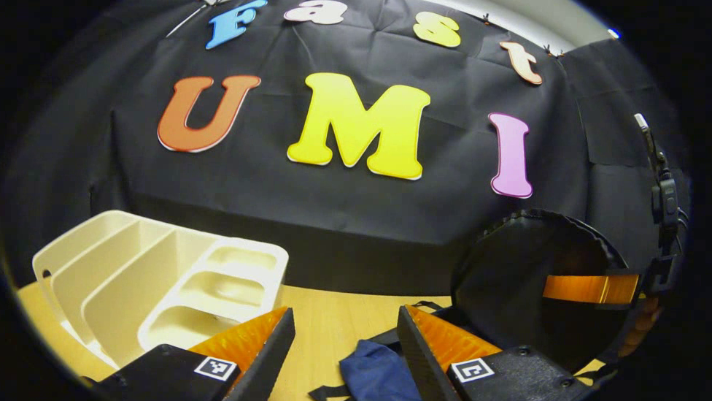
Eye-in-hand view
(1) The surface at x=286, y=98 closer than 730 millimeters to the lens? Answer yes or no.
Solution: Yes
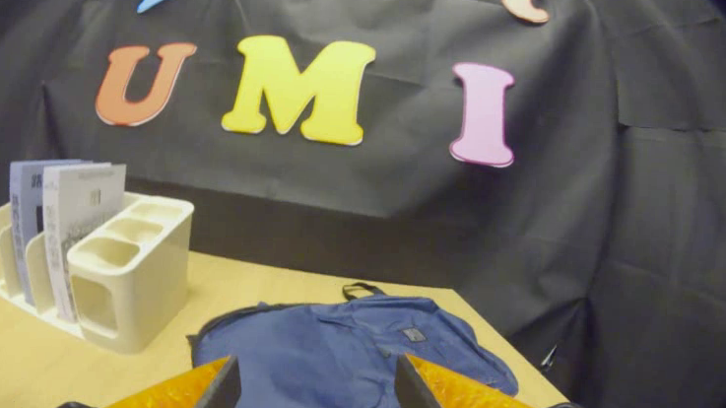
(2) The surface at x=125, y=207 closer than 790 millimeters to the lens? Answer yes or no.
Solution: Yes
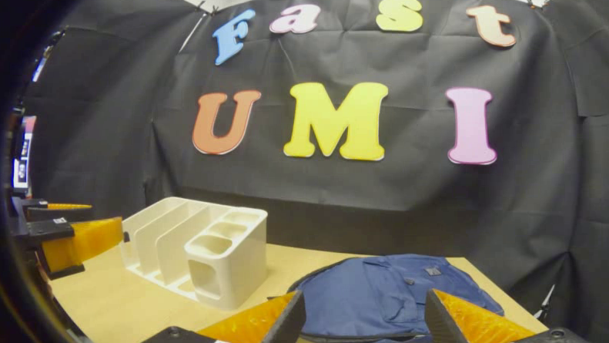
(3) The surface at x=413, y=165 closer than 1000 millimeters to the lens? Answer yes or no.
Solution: Yes
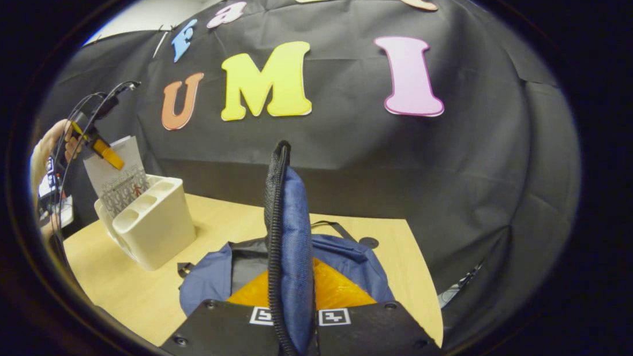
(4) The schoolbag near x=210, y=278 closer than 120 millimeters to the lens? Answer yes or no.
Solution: No
